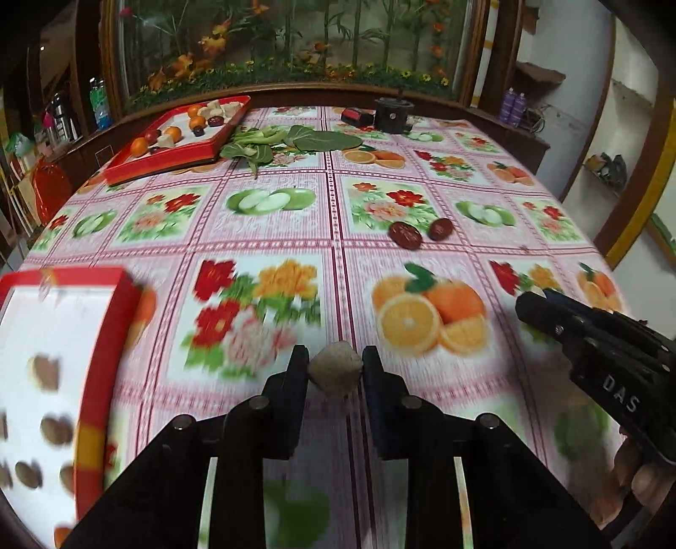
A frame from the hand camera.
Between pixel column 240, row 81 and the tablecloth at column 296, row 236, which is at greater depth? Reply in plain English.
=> I'd go with pixel column 240, row 81.
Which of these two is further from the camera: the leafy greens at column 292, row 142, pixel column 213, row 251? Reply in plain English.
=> That would be the leafy greens at column 292, row 142.
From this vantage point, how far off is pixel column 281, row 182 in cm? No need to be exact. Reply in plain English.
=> Looks like 22 centimeters.
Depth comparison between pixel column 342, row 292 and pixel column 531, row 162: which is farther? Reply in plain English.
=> I'd go with pixel column 531, row 162.
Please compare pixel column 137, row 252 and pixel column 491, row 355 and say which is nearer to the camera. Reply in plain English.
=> Pixel column 491, row 355 is closer to the camera.
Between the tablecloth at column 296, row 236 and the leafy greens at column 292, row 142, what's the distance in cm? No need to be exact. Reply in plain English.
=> Approximately 18 centimeters.
